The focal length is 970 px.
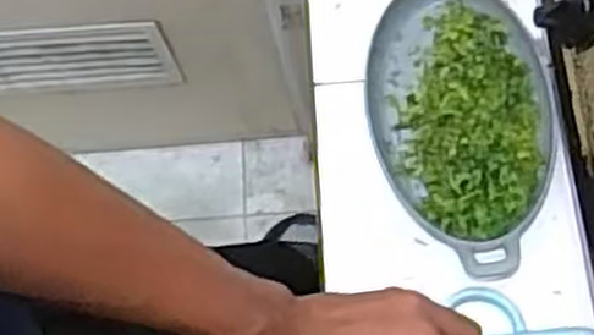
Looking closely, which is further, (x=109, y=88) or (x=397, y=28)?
(x=109, y=88)

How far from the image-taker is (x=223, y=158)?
1553 millimetres

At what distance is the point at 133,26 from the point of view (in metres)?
1.189

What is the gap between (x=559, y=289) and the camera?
0.687 metres

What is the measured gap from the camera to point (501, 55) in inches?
28.50

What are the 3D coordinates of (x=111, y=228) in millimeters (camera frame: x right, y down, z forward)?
(-83, 27, 450)

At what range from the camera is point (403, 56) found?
0.747 m

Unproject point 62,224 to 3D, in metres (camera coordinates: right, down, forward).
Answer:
(-0.100, 0.024, 0.433)

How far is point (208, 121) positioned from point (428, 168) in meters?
0.811

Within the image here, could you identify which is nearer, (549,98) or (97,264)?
(97,264)

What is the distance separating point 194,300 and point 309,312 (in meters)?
0.101

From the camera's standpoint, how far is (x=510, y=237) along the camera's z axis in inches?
26.47

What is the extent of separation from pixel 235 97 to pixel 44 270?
0.943 meters

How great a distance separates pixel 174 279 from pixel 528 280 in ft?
1.031

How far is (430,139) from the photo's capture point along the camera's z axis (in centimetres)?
71.1

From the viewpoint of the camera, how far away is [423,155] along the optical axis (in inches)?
27.95

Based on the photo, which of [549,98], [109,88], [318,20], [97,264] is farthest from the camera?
[109,88]

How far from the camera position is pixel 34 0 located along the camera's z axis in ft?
3.735

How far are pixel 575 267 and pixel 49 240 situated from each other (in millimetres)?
401

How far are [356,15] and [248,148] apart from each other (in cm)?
68.9

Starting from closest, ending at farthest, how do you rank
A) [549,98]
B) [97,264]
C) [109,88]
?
[97,264] < [549,98] < [109,88]

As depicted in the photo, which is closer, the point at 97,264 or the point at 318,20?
the point at 97,264

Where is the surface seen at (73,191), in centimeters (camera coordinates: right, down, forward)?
(-9.6, 1.0, 43.5)
